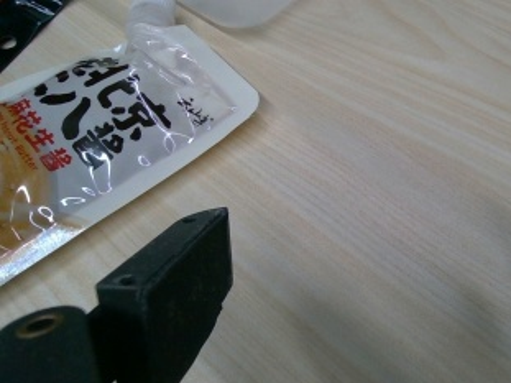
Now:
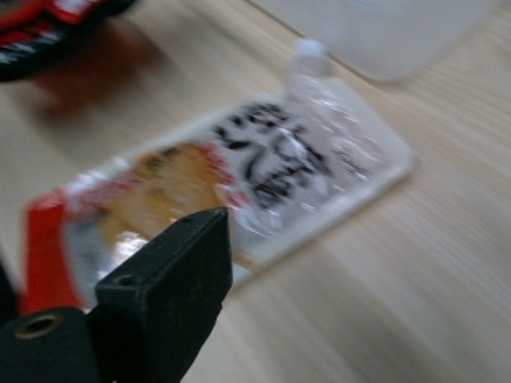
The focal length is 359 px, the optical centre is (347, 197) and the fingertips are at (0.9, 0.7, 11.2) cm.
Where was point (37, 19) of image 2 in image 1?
out of view
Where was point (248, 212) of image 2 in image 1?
[69, 171]
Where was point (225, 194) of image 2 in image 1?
[40, 153]
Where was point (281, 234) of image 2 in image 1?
[111, 191]
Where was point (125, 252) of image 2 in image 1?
out of view
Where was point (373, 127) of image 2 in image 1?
[221, 74]
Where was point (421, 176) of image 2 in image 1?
[273, 121]
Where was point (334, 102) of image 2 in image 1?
[177, 51]
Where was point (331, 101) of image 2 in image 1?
[174, 49]
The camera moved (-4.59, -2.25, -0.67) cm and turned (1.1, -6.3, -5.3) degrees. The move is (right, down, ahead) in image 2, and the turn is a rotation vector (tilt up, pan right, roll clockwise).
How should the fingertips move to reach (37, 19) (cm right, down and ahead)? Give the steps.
Match in image 1: out of view, so can't triangulate
Estimated depth ≈ 17.6 cm
Right of the camera = (x - centre x) × depth / focal length = (37 - 347) × 17.6 / 359 = -15.2 cm
Down from the camera = (y - centre y) × depth / focal length = (19 - 197) × 17.6 / 359 = -8.7 cm
From the fingertips = (right, down, depth) - fingertips = (-15.2, -8.7, 17.6) - (0.9, 0.7, 11.2) = (-16.1, -9.4, 6.4) cm
Would closing now pinch that exact spot? no
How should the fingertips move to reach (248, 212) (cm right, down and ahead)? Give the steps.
Match in image 1: (69, 171)
Lens distortion: small
Without the rotation = (69, 171) rotated by (-1.1, 6.3, 5.3) degrees = (131, 158)
Disparity in x = 131 - 248 = -117 px
Pixels from centre = 131 - 347 = -216 px
Depth = (focal length × move right - pixels from centre × move ahead) / disparity = (359 × (-4.59) - (-216) × (-0.67)) / (-117) = (-1647.81 - 144.72) / (-117) = -1792.53 / (-117) = 15.3 cm
Right of the camera = (x - centre x) × depth / focal length = (248 - 347) × 15.3 / 359 = -4.2 cm
Down from the camera = (y - centre y) × depth / focal length = (212 - 197) × 15.3 / 359 = 0.6 cm
From the fingertips = (right, down, depth) - fingertips = (-4.2, 0.6, 15.3) - (0.9, 0.7, 11.2) = (-5.1, -0.1, 4.1) cm
Would closing now pinch that exact spot? no
